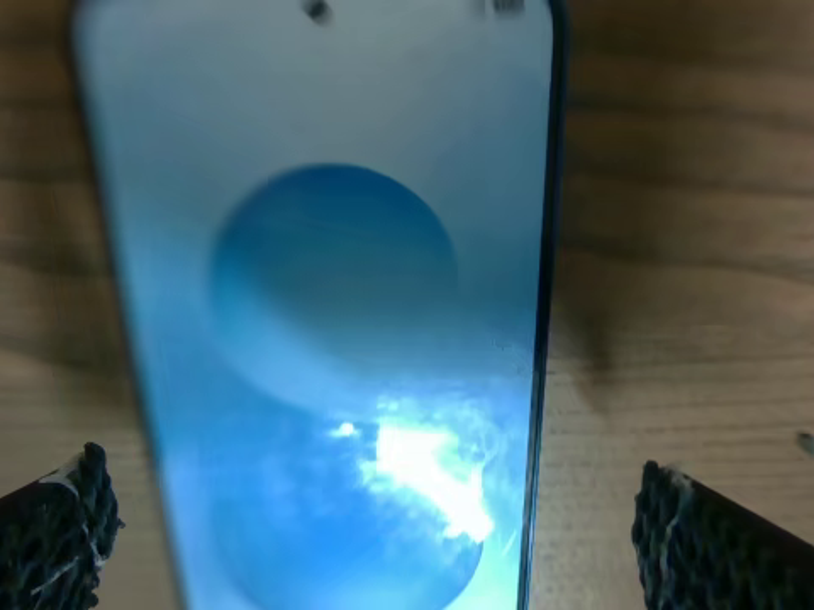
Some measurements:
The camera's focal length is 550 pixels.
distance, fingertips to the phone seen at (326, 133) - 6.3 centimetres
